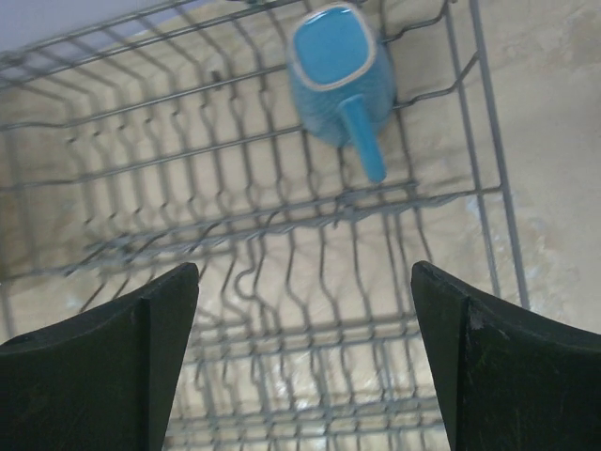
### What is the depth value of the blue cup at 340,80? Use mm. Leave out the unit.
221

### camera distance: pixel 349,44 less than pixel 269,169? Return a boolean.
True

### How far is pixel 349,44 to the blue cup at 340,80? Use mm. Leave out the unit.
22

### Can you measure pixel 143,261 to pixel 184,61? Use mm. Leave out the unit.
201

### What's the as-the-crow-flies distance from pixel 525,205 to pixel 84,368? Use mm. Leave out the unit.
331

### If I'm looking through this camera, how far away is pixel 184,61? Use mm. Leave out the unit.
352

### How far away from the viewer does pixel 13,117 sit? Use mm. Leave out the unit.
388

